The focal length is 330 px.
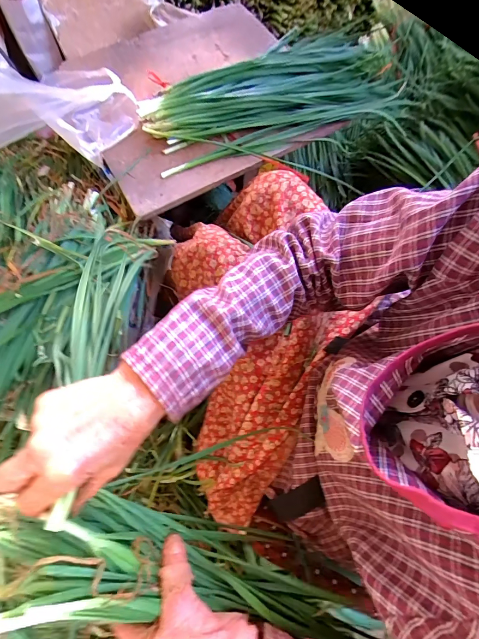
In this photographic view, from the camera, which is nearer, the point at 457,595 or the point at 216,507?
the point at 457,595

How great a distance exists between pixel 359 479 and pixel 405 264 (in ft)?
0.613

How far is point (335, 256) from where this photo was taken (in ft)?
0.988

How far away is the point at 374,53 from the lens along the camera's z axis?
67.8 centimetres

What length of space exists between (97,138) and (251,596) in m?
0.708

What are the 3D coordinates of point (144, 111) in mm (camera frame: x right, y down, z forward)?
(-173, -379, 592)

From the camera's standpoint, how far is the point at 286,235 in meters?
0.324

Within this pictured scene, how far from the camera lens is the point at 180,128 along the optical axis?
0.571m

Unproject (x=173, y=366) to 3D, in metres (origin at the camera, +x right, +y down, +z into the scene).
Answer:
(-0.053, 0.038, 0.260)

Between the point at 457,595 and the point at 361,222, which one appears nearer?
the point at 457,595

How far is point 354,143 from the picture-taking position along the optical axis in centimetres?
87.5

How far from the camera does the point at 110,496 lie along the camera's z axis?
29.8 centimetres

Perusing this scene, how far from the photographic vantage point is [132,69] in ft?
2.428

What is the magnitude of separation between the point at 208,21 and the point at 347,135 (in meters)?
0.502

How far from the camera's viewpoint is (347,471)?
304 mm

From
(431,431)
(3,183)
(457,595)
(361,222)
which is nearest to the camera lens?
(457,595)

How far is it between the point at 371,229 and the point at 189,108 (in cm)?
45.0

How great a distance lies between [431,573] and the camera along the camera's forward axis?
0.219 meters

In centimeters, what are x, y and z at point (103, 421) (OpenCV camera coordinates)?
(-10.0, 7.5, 23.8)

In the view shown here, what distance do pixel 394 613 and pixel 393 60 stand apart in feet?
2.935

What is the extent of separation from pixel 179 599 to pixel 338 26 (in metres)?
0.947

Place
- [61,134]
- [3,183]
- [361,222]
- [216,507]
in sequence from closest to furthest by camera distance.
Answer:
[361,222]
[216,507]
[61,134]
[3,183]

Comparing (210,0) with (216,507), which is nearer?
(216,507)
